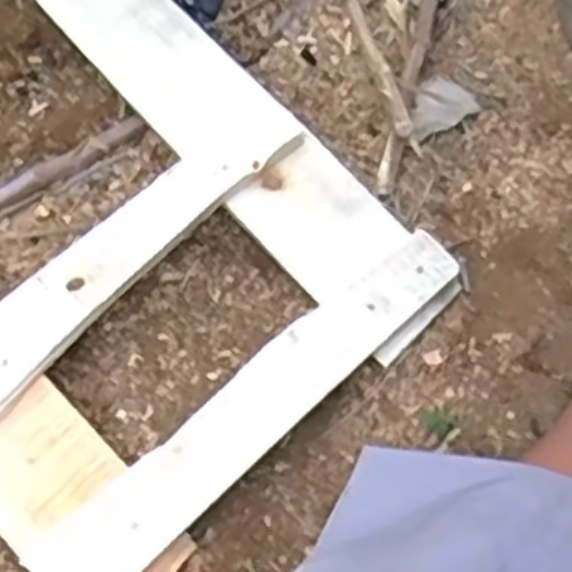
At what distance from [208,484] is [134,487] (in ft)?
0.160

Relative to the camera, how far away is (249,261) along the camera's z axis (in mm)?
693

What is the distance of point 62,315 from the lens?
61.7cm

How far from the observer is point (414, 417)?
2.057 feet

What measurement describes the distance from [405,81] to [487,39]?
9.9cm

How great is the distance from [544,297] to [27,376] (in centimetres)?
37.0

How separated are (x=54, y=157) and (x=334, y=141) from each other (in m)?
0.226

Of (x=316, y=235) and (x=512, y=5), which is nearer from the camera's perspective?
(x=316, y=235)

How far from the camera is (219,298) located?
26.87 inches

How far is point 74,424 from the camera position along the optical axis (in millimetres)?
615

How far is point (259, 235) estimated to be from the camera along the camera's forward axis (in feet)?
2.181

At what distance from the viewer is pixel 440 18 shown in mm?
768

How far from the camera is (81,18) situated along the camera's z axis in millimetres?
716

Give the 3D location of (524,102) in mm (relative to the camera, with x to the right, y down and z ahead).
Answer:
(196, -150, 735)

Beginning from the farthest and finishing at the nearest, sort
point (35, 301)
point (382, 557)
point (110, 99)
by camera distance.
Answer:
point (110, 99) > point (35, 301) > point (382, 557)

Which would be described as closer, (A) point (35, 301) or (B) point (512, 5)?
(A) point (35, 301)

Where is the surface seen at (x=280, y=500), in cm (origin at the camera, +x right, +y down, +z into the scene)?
(-0.4, 14.7, 61.8)

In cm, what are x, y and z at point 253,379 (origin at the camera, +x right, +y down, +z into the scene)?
(-2.2, 6.3, 60.5)

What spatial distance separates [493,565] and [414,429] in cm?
16.0

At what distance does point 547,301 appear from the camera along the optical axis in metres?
0.651

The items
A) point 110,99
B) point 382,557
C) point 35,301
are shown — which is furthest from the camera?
point 110,99

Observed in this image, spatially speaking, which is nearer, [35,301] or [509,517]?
[509,517]

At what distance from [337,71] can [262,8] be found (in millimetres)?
88
